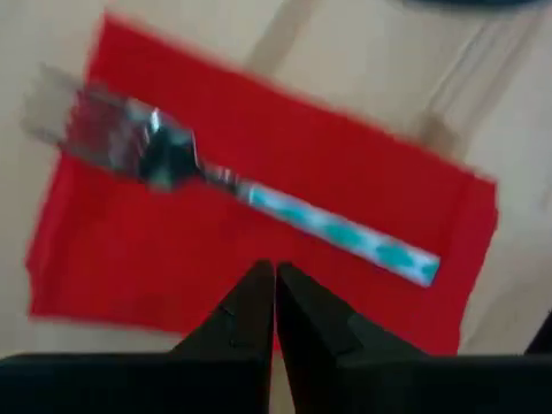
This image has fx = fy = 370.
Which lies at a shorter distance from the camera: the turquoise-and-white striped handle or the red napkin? the red napkin
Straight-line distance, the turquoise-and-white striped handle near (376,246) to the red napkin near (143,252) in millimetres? approximately 127 millimeters
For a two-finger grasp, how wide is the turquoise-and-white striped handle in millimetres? approximately 15 millimeters
